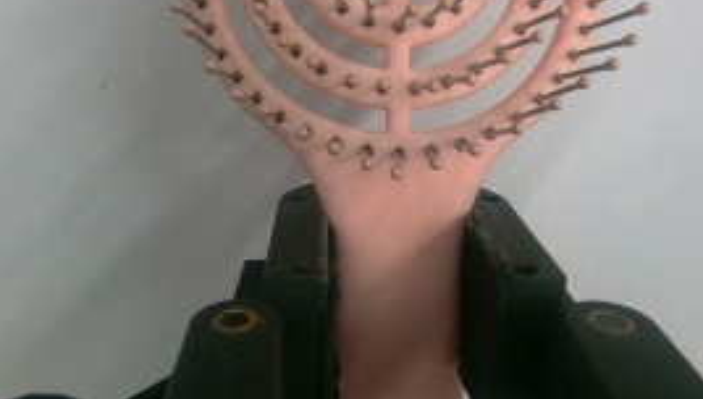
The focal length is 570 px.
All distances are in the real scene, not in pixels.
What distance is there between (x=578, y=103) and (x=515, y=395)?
0.326 feet

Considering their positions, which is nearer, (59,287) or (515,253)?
(515,253)

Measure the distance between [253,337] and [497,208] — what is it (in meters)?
0.048

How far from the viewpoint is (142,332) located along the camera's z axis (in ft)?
0.457

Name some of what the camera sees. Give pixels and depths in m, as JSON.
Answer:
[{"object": "pink handle", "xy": [397, 313], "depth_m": 0.091}]

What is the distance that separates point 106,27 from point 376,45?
9.2cm

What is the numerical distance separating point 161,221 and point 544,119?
0.339ft

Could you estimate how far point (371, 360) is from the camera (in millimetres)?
91

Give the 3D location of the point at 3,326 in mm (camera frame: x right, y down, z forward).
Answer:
(-85, 31, 136)

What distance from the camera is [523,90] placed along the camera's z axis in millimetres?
82

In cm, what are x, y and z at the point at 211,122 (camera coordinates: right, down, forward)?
(-3.6, -2.0, 14.4)

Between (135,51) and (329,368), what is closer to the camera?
(329,368)

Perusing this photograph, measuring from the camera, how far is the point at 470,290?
0.288ft

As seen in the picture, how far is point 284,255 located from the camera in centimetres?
8.1

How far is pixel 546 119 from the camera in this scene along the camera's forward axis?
153mm

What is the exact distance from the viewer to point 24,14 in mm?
141

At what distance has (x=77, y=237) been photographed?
5.48 inches
